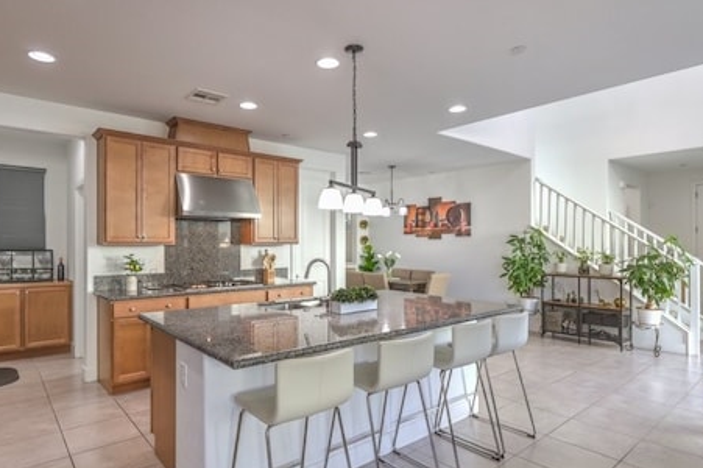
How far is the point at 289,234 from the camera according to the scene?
5.45 metres

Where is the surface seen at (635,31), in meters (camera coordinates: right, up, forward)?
(1.78, 1.26, 3.08)

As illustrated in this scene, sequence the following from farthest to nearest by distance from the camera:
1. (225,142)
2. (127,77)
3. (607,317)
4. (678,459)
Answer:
(607,317)
(225,142)
(127,77)
(678,459)

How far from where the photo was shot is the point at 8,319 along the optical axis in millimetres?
4679

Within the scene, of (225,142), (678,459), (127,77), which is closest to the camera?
(678,459)

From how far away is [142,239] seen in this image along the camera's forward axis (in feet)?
14.0

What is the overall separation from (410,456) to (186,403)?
4.95 ft

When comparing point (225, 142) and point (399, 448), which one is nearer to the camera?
point (399, 448)

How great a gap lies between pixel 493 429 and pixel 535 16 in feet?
8.54

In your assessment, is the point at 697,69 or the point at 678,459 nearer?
the point at 678,459

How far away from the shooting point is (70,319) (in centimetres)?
512

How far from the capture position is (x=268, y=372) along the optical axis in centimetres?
225

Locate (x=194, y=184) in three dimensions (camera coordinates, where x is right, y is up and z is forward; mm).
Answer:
(-1648, 501, 4528)

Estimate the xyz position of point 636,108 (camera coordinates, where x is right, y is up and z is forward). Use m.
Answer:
(4.21, 1.84, 7.17)

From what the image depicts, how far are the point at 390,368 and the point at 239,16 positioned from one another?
2.21 m

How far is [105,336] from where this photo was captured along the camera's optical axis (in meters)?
3.87

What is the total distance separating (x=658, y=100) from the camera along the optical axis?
6.94 meters

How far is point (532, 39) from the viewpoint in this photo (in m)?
3.16

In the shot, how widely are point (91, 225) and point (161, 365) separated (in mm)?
2375

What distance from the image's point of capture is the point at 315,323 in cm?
250

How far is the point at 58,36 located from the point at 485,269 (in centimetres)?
674

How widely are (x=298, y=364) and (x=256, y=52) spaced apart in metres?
2.32

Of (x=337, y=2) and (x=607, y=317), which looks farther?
(x=607, y=317)
